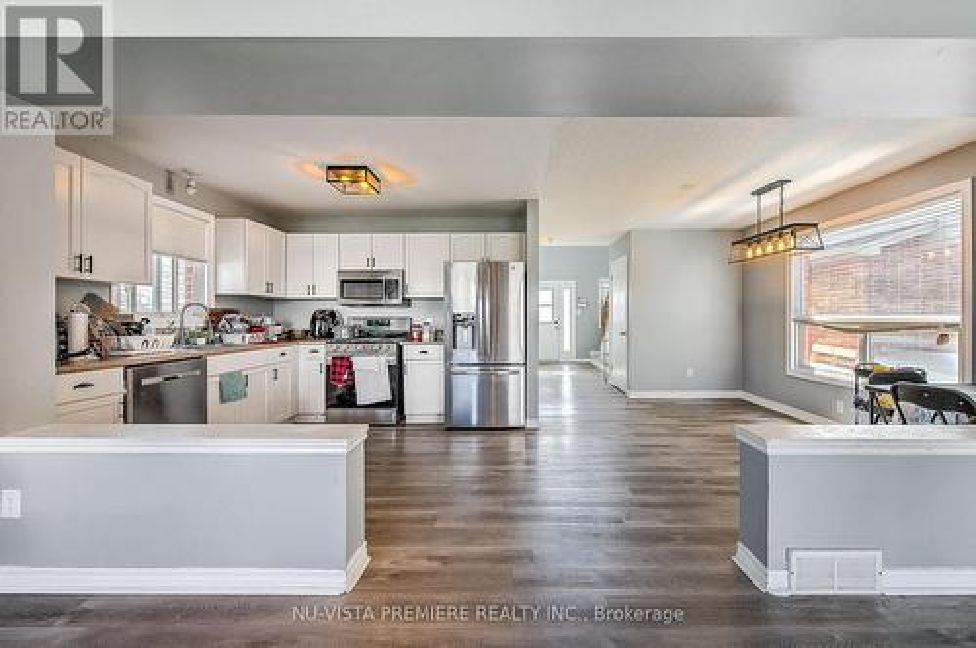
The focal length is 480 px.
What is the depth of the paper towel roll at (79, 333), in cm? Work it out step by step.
Endpoints: (78, 312), (78, 354)
Real span ≈ 24.2 cm
Span in the image = 354 - 312 = 42 px
Depth = focal length × real span / span in the image = 480 × 24.2 / 42 = 276.6 cm
